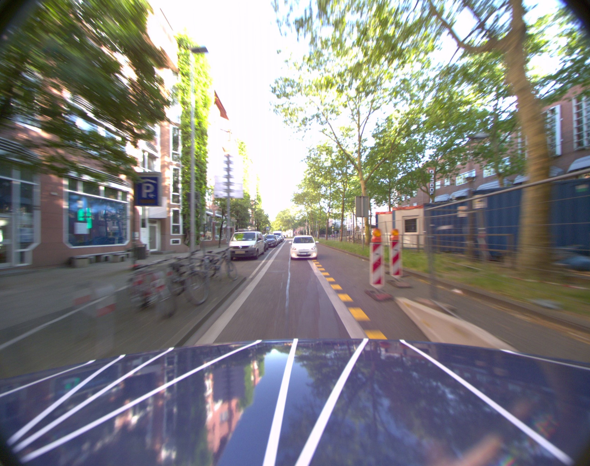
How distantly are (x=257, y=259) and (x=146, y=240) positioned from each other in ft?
30.6

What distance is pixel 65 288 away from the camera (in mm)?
6652

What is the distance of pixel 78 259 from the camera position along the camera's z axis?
10393 mm

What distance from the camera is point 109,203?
509 inches

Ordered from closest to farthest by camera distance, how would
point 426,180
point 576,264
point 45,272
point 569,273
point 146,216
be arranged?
point 569,273
point 576,264
point 45,272
point 146,216
point 426,180

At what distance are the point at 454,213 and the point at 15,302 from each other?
15.7 metres

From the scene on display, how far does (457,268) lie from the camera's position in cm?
778

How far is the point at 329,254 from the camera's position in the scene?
1749 cm

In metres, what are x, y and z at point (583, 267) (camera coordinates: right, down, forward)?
(8.40, 0.93, 6.04)

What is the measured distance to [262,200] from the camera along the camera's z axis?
192 feet

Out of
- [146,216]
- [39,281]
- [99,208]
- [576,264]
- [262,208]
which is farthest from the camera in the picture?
[262,208]

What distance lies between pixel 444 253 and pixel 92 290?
12793 mm

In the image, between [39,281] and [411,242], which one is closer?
[39,281]

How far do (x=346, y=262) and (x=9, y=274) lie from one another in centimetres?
1504

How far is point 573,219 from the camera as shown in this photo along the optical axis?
245 inches

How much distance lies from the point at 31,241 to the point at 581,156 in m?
45.3

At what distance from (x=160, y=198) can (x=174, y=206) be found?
940cm

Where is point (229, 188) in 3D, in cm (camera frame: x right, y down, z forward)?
(-231, -160, 713)

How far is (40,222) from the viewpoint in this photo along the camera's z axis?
915cm

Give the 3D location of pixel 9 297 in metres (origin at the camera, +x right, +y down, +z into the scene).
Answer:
(-7.98, 1.72, 5.77)

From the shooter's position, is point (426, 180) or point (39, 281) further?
point (426, 180)

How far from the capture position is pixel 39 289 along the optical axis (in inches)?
255
